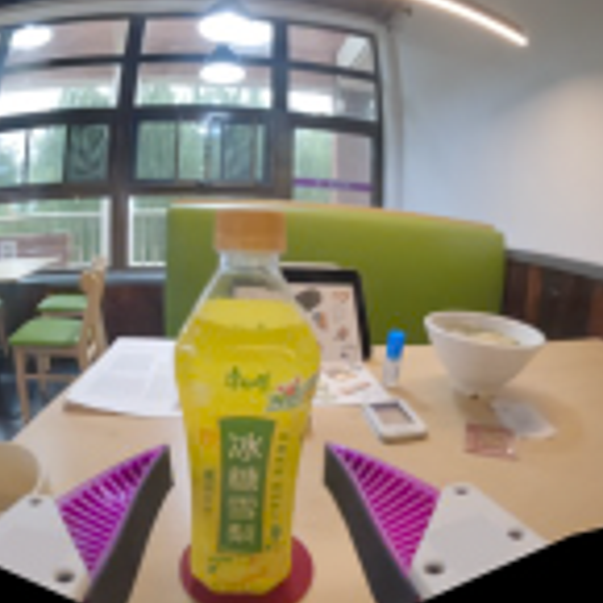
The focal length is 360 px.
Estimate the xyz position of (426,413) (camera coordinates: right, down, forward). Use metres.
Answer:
(0.170, 0.146, 0.448)

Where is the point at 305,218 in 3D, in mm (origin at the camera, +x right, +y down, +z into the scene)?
(18, -279, 1204)

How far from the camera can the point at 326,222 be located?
121.6 cm

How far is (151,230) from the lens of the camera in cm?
291.3

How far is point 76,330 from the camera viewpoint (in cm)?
163.9

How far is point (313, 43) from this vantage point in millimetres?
2788

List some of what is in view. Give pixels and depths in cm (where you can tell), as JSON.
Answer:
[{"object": "bottle", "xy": [247, 438], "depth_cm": 13.6}, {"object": "table", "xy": [575, 430]}]

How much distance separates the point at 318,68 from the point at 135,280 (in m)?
2.48

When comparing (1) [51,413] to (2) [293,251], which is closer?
(1) [51,413]

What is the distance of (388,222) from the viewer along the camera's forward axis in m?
1.25

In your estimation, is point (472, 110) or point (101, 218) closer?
point (472, 110)

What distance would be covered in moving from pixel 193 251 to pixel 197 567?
43.59 inches

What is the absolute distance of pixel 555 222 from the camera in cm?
123.0

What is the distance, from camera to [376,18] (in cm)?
252.8

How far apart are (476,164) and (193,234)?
64.67 inches

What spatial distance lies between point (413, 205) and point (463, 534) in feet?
9.46

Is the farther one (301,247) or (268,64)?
(268,64)

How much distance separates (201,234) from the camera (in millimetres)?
1165
